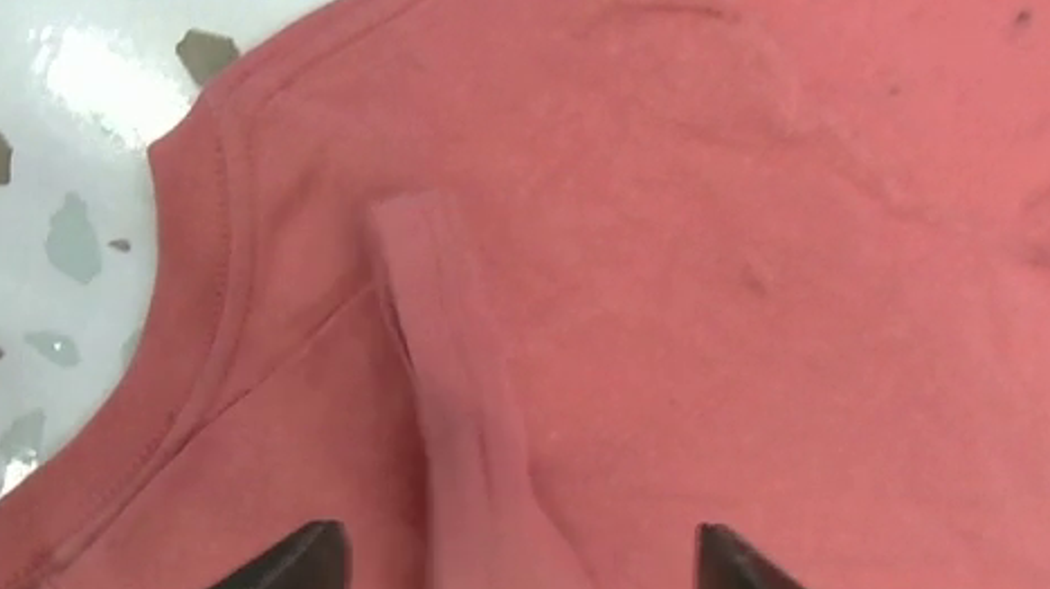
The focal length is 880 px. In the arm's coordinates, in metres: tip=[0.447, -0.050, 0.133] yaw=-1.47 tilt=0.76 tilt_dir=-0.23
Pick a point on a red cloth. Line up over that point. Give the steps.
Red cloth: at (677, 207)
Going straight down, the gripper lands at: (412, 426)
Error right in the image ~ 0.084 m
Error up in the image ~ 0.067 m
Image right, in the arm's axes = (cos(yaw), sin(yaw)) = (cos(-1.47), sin(-1.47)) = (0.101, -0.995)
Image up, in the arm's axes = (-sin(yaw), cos(yaw)) = (0.995, 0.101)
Move = error right * image right + error up * image up = 0.084 * (0.101, -0.995) + 0.067 * (0.995, 0.101) = (0.075, -0.077) m
New position = tip + move = (0.447, -0.050) + (0.075, -0.077) = (0.522, -0.127) m
Length of the move = sqrt(0.075**2 + (-0.077)**2) = 0.107 m
Already lined up (within 0.02 m)? 0.107 >= 0.02, so no
